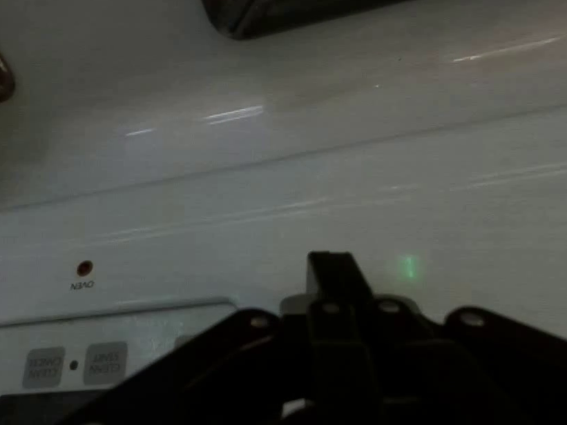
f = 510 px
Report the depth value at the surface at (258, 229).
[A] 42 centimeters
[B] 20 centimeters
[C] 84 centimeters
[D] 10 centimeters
[B] 20 centimeters
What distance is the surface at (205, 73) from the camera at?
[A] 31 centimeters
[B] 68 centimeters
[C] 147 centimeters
[A] 31 centimeters
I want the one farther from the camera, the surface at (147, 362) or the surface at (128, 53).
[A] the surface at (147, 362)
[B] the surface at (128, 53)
[B] the surface at (128, 53)
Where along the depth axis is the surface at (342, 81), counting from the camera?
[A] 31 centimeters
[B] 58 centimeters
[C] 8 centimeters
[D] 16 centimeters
[A] 31 centimeters
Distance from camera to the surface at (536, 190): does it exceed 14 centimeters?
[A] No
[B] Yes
[B] Yes
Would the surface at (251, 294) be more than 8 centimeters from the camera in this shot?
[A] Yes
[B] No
[A] Yes
